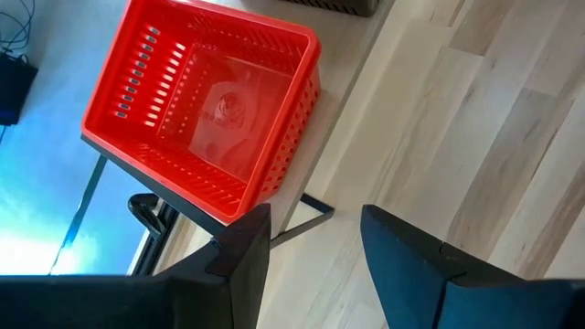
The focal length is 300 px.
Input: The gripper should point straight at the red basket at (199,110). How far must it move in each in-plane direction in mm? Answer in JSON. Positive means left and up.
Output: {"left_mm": 91, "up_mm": 15}
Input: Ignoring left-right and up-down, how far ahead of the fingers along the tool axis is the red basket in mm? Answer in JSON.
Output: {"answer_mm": 155}
